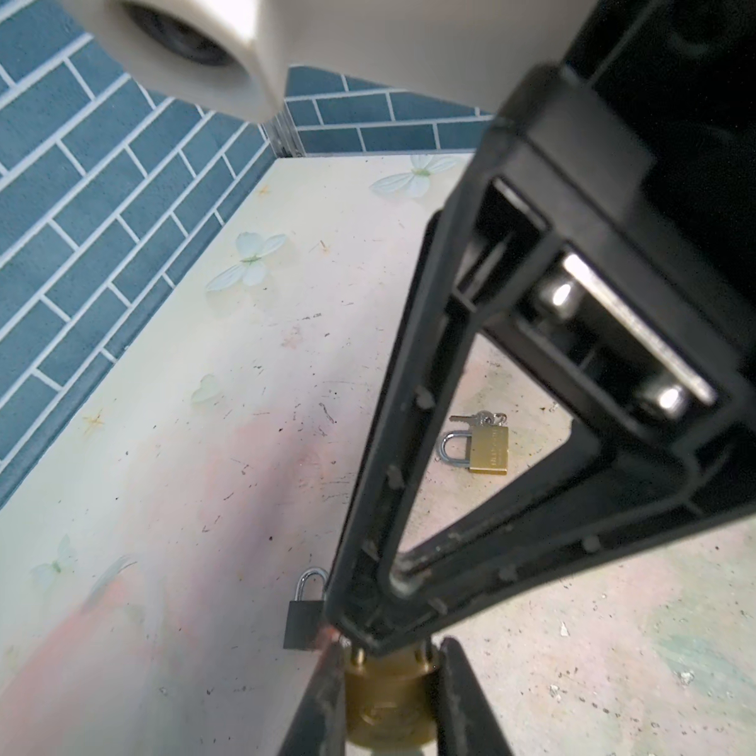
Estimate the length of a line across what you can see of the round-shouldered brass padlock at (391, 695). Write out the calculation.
Real size ≈ 1.5 cm
Edges: (345, 697), (428, 695)
Size in the image = √((428 - 345)² + (697 - 695)²) = 83 px
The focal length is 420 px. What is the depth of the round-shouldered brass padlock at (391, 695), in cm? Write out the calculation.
Depth = focal length · real size / size in the image = 420 · 1.5 / 83 = 7.6 cm
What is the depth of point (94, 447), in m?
0.441
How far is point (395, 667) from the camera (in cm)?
8.2
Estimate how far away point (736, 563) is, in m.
0.252
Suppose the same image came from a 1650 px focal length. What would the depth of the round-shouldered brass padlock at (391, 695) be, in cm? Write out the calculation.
Depth = focal length · real size / size in the image = 1650 · 1.5 / 83 = 29.8 cm
